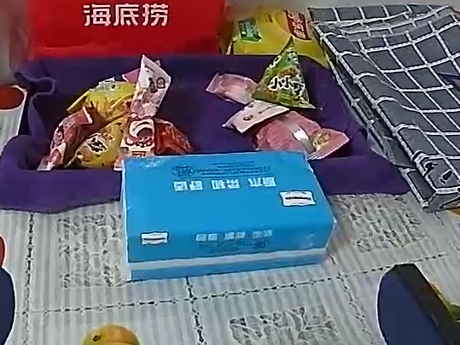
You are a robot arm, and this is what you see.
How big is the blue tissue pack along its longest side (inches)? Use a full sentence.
Taking its longest dimension, the blue tissue pack measures about 6.0 inches.
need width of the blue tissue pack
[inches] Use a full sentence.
The blue tissue pack is roughly 3.6 inches across.
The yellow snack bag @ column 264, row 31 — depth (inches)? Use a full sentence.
Measured from the camera, the yellow snack bag @ column 264, row 31 is 25.6 inches away.
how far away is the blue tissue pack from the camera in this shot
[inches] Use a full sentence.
In this image, the depth of the blue tissue pack is roughly 14.6 inches.
